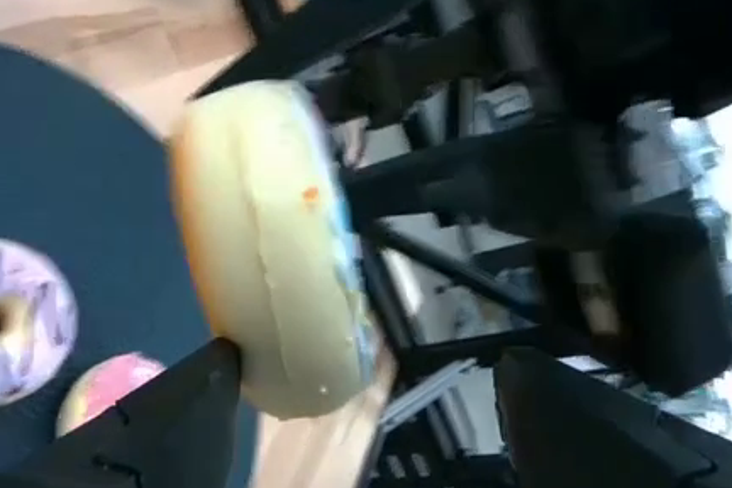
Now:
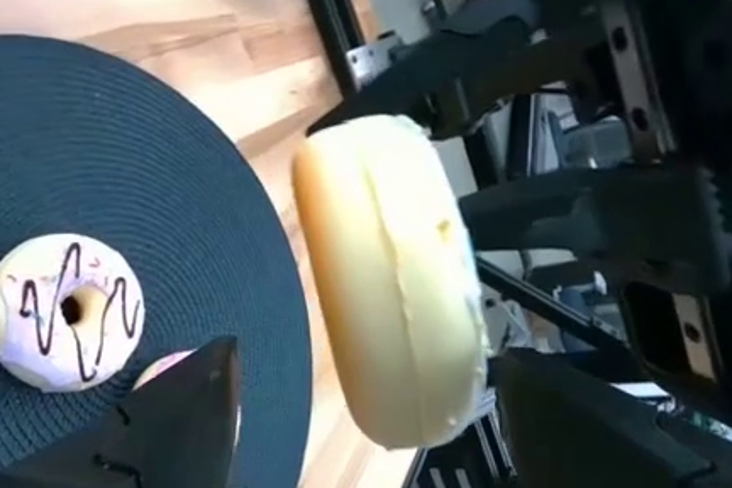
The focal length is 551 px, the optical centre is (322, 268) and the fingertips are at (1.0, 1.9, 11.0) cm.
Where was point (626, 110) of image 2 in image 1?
[522, 75]
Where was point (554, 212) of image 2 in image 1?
[446, 175]
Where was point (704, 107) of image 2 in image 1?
[584, 62]
